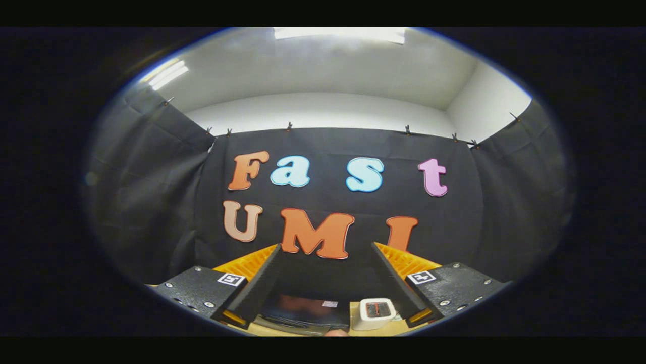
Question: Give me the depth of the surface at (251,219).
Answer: Around 787 mm

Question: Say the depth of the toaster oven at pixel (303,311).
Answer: Around 546 mm

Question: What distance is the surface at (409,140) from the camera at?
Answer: Around 845 mm

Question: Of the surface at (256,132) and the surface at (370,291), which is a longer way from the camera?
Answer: The surface at (256,132)

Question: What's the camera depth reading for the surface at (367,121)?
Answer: Around 1475 mm

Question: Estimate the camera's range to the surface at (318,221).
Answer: Around 742 mm

